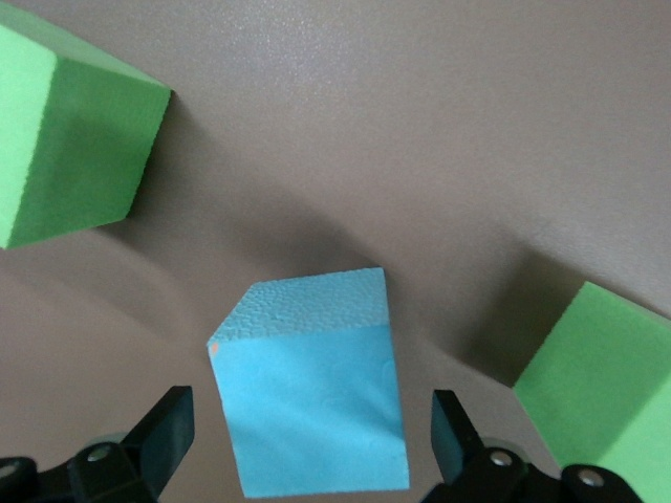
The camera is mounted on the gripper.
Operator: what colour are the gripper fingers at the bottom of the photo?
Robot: they're black.
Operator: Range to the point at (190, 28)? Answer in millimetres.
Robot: It's roughly 159 mm from the lens.
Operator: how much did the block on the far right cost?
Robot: i can't tell its price from the photo.
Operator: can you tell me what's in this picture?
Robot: a black gripper is positioned over a greyish surface with a blue block between its fingers and a green block on either side.
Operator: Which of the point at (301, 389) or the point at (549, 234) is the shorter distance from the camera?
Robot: The point at (301, 389), I think.
